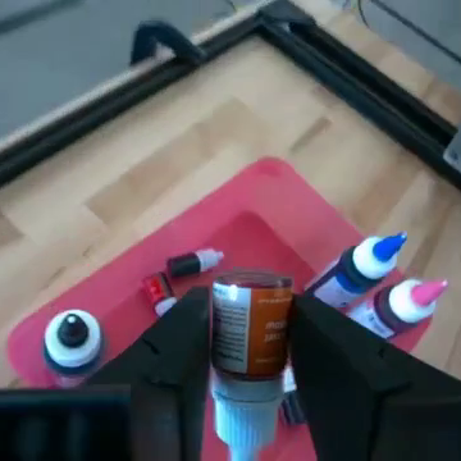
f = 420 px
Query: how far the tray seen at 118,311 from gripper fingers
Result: ~24.3cm
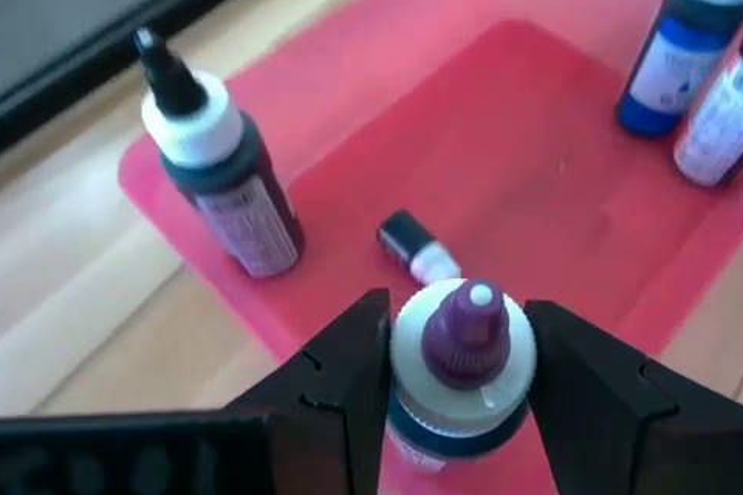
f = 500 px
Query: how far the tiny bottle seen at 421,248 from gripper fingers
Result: ~11.5cm
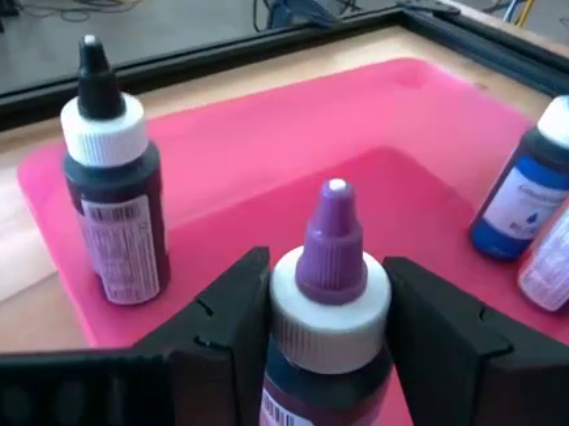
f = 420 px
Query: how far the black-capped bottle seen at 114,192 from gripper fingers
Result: ~8.6cm
